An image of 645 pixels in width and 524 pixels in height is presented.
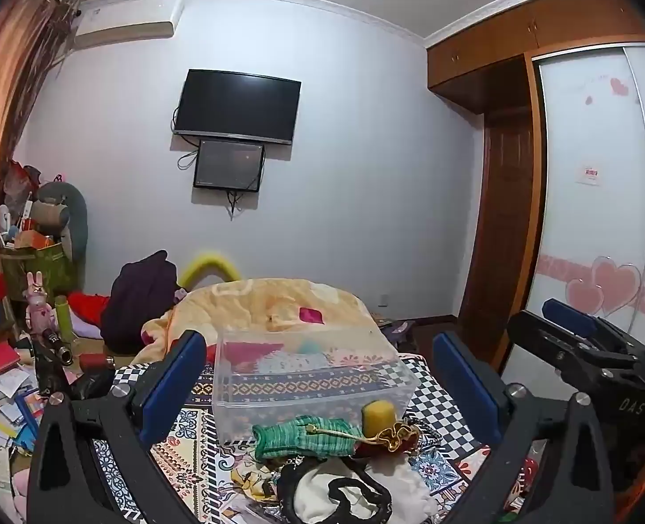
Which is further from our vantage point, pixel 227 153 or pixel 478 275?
pixel 478 275

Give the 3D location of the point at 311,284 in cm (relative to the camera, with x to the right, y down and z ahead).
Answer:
(-4.1, 8.8, 106.0)

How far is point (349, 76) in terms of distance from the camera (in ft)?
5.248

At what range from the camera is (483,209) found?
2.108 metres

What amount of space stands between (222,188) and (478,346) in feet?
7.810

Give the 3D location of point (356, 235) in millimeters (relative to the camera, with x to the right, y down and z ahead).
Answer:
(239, -183, 1894)

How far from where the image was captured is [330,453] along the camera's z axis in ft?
0.696

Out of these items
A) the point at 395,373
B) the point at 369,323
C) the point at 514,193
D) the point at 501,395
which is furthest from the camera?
the point at 514,193

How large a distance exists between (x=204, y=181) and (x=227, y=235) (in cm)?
36.5

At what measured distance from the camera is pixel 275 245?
1723 mm

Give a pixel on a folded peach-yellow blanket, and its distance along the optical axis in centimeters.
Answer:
(271,297), 94.0 centimeters

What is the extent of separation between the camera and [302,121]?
5.198 feet

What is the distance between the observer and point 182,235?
1.511 metres

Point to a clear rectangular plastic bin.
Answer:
(311, 381)

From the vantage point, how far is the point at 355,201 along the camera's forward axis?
6.006 ft

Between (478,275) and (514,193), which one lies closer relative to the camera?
(514,193)

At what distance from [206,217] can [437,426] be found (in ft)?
5.196

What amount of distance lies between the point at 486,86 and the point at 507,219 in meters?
1.087

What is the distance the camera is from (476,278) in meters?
2.182
